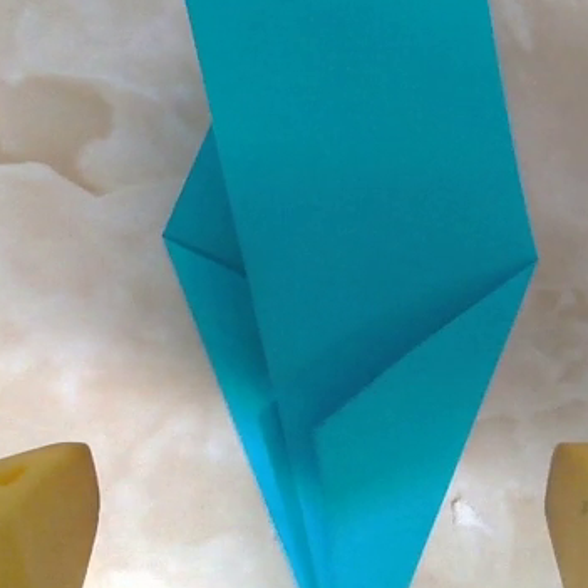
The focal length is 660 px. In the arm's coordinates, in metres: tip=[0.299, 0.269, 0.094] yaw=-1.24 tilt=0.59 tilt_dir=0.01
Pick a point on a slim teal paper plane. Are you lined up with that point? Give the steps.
Slim teal paper plane: pixel (347, 237)
Spot straight below the gripper: (273, 414)
Offset right in the picture ~ 0.017 m
Offset up in the picture ~ 0.040 m
Picture right, in the arm's axes = (cos(yaw), sin(yaw)) = (cos(-1.24), sin(-1.24)) = (0.325, -0.946)
Picture up, in the arm's axes = (-sin(yaw), cos(yaw)) = (0.946, 0.325)
Move = offset right * picture right + offset up * picture up = 0.017 * (0.325, -0.946) + 0.040 * (0.946, 0.325) = (0.043, -0.003) m
Goal = tip + move = (0.299, 0.269) + (0.043, -0.003) = (0.342, 0.266) m
Distance to move = sqrt(0.043**2 + (-0.003)**2) = 0.043 m
Lined up (within 0.02 m)? 0.043 >= 0.02, so no
